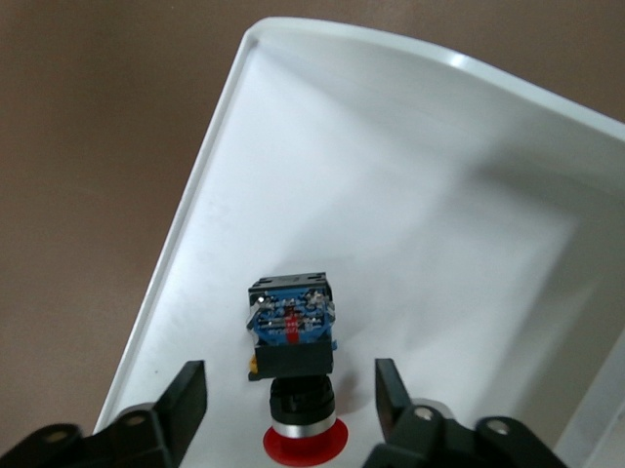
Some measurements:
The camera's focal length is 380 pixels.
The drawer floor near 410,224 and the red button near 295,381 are 11 cm apart.
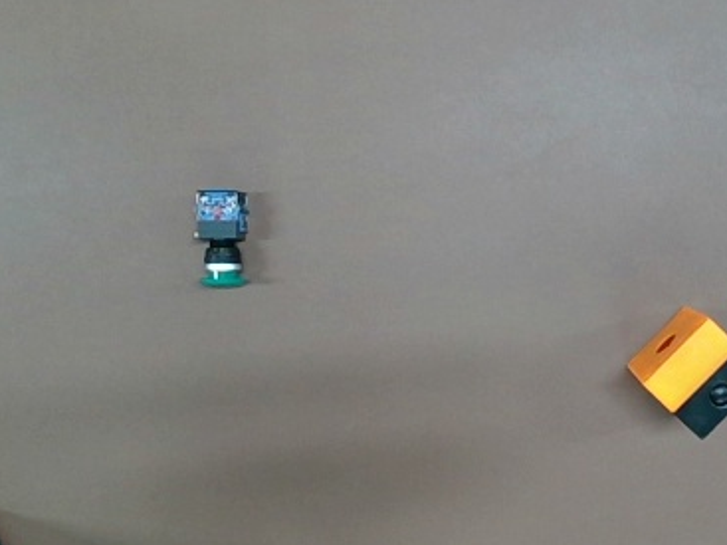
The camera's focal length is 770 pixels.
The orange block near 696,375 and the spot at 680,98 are 23 cm apart.
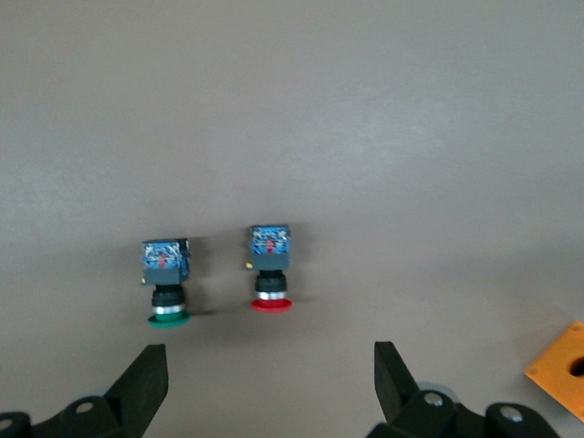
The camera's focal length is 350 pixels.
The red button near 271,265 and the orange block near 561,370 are 28 cm apart.
